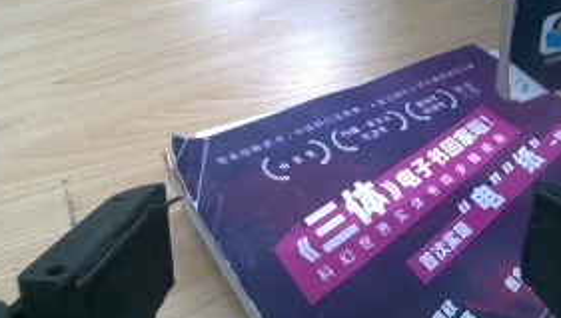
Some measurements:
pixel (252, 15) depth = 12.4 in
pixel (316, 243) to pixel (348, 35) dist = 7.4 in
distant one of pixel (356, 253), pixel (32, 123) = pixel (32, 123)
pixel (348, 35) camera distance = 11.7 in
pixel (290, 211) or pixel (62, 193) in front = pixel (290, 211)
